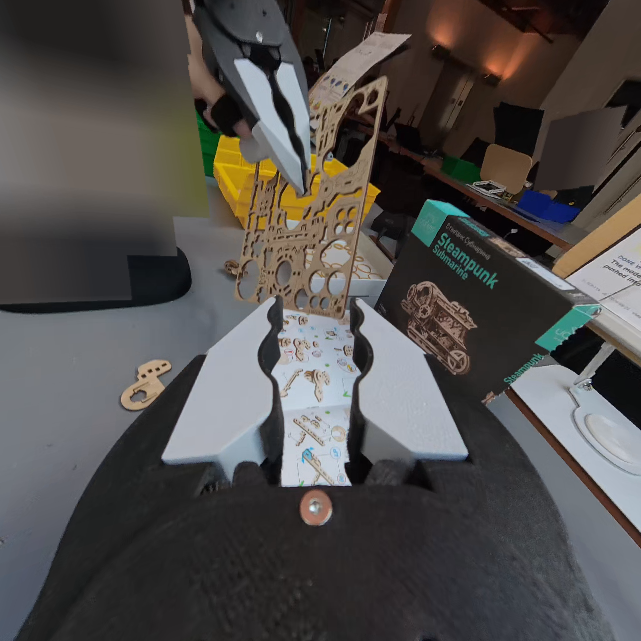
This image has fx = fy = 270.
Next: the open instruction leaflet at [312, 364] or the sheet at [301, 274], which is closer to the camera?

sheet

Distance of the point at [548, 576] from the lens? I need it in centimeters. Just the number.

4.5

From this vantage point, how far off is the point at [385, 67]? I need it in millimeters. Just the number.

4685

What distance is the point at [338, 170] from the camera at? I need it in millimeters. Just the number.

670

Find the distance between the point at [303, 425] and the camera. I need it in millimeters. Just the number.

249

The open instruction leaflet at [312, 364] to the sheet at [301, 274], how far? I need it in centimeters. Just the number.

10.9

